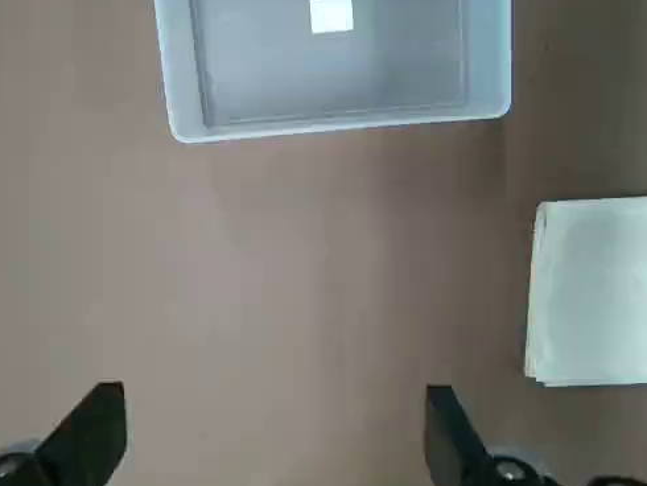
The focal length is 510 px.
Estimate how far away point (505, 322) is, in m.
0.620
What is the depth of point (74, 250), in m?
0.610
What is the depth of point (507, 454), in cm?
65.4
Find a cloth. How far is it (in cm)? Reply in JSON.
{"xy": [634, 284], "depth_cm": 59.5}
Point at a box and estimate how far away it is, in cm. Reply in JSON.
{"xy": [330, 20], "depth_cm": 55.9}
